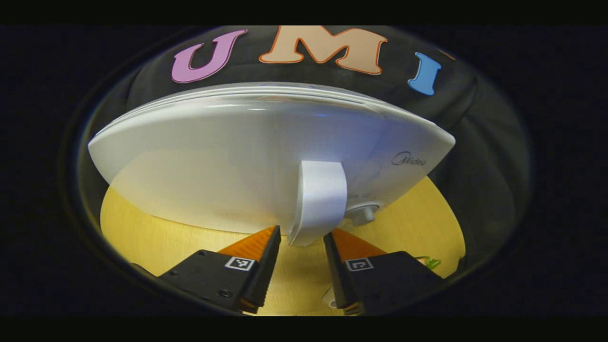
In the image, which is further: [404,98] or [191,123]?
[404,98]

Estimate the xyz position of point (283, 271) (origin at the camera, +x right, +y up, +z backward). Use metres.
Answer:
(-0.029, -0.155, -0.168)

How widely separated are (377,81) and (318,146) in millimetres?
524

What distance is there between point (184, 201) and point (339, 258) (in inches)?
6.28

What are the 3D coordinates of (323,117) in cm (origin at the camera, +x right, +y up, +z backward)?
(0.9, 3.0, -6.7)

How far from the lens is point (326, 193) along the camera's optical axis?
0.079 m

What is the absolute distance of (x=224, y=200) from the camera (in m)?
0.119

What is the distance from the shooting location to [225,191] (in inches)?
4.27

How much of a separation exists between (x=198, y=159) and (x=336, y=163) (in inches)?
3.52

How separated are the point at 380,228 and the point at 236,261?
10.18 inches

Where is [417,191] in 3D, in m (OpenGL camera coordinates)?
(0.316, -0.058, -0.337)

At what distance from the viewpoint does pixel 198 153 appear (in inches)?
3.10

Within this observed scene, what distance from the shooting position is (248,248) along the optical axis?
0.099 meters

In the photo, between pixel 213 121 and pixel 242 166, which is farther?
pixel 242 166

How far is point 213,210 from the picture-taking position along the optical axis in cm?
13.5

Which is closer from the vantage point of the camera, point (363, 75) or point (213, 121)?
point (213, 121)

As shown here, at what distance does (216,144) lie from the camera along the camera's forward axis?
0.075 meters

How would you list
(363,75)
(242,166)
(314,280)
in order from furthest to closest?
1. (363,75)
2. (314,280)
3. (242,166)

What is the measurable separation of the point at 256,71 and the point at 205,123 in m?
0.511

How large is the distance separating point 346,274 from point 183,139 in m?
0.133

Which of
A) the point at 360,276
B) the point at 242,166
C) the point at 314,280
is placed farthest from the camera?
the point at 314,280

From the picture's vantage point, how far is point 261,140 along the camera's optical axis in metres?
0.076

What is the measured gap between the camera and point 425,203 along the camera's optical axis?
12.17 inches
